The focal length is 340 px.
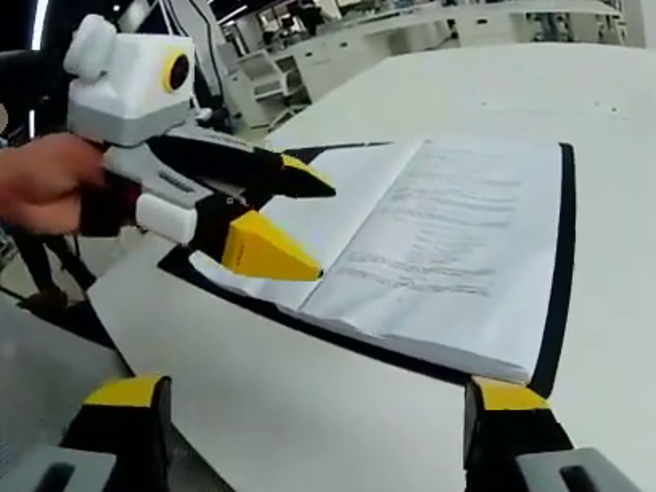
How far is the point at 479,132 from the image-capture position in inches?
16.50

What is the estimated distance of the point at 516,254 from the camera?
0.762ft

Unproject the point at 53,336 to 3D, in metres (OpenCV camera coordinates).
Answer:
(-0.293, 0.101, 0.269)

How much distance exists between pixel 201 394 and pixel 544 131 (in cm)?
49.2

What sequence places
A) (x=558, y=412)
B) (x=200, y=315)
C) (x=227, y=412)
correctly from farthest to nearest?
(x=200, y=315), (x=227, y=412), (x=558, y=412)

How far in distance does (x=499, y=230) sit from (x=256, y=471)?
0.26 metres

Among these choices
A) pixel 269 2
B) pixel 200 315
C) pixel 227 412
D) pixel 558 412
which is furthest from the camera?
pixel 269 2

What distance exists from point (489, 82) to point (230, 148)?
580 millimetres

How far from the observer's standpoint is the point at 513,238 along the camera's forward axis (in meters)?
0.25

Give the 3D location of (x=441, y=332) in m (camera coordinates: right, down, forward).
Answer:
(0.073, 0.055, 0.206)

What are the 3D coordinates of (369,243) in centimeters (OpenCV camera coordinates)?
(3.8, -0.2, 31.0)

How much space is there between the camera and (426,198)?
1.081ft

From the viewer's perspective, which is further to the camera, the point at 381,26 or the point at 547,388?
the point at 381,26

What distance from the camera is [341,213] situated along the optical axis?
0.37 m

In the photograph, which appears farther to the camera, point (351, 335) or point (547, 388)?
point (351, 335)

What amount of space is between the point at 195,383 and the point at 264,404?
0.247 ft

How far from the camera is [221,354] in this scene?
0.28 m

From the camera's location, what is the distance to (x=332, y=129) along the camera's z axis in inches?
24.59

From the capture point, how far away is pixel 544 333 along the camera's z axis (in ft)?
0.60

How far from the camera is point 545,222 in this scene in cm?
24.6

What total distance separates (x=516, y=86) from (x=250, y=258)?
610 millimetres

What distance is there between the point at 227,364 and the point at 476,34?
2438mm

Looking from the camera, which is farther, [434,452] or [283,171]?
[283,171]
